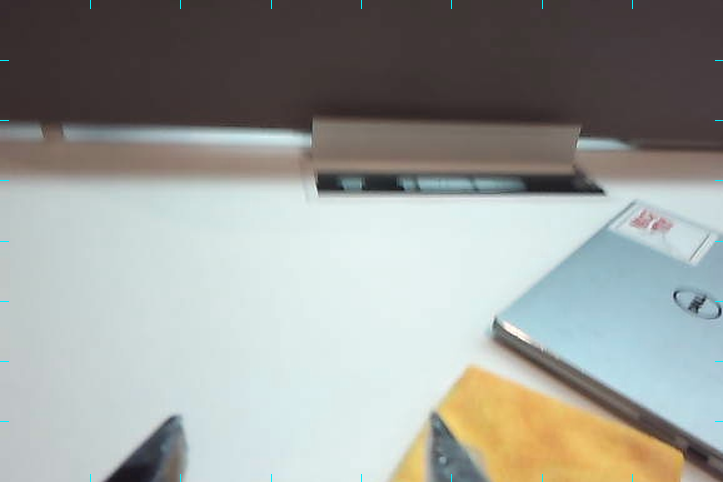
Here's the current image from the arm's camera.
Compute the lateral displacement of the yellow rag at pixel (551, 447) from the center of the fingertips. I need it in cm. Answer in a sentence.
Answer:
In the left-right direction, the yellow rag at pixel (551, 447) is displaced from the claw by 13 cm right.
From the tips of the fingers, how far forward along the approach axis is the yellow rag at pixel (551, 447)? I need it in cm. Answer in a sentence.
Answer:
Along where the gripper points, the separation between its tips and the yellow rag at pixel (551, 447) is 18 cm.
